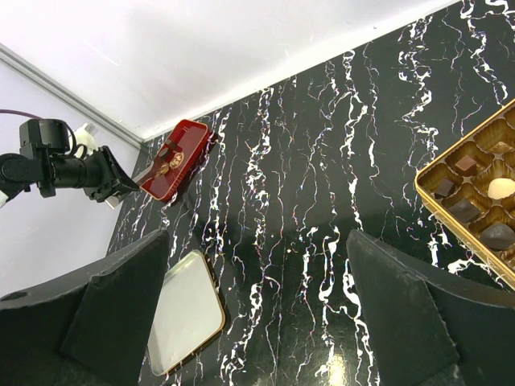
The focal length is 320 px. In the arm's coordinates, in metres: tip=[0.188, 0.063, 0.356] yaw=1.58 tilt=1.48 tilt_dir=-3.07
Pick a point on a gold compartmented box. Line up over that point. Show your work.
Gold compartmented box: at (438, 205)
Spot straight below the gripper: (416, 338)
Error right in the picture ~ 0.075 m
Error up in the picture ~ 0.137 m
Picture right, in the arm's axes = (cos(yaw), sin(yaw)) = (cos(1.58), sin(1.58)) = (-0.009, 1.000)
Picture up, in the arm's axes = (-sin(yaw), cos(yaw)) = (-1.000, -0.009)
Move = error right * picture right + error up * picture up = 0.075 * (-0.009, 1.000) + 0.137 * (-1.000, -0.009) = (-0.138, 0.074) m
Goal = tip + move = (0.188, 0.063) + (-0.138, 0.074) = (0.050, 0.137) m
Length of the move = sqrt((-0.138)**2 + 0.074**2) = 0.157 m
Lined up before moving (within 0.02 m)? 0.157 >= 0.02, so no
